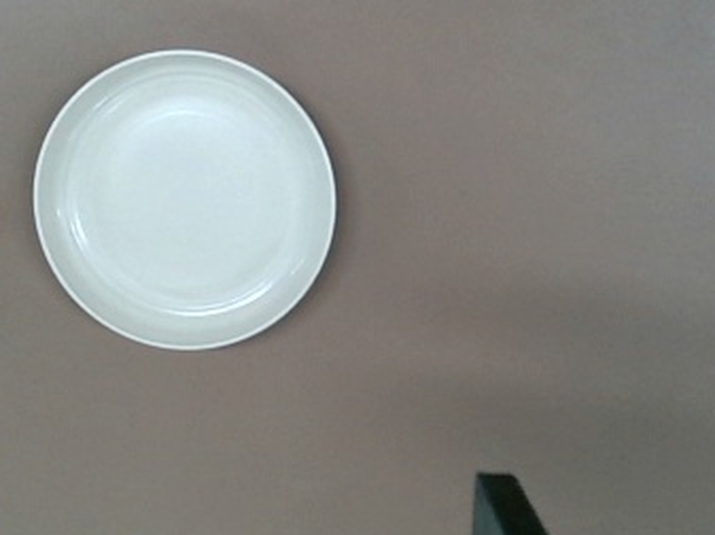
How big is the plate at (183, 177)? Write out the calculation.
True size ≈ 19.7 cm
Edges: (35, 200), (334, 200)
Size in pixels = 334 - 35 = 299 px
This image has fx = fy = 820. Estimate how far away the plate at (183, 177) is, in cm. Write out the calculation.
Depth = focal length * true size / size in pixels = 820 * 19.7 / 299 = 54.0 cm
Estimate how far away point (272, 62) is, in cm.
54.6
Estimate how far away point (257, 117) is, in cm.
54.1
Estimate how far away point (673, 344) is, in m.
0.564
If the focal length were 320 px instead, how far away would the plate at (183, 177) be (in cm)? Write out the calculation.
Depth = focal length * true size / size in pixels = 320 * 19.7 / 299 = 21.1 cm
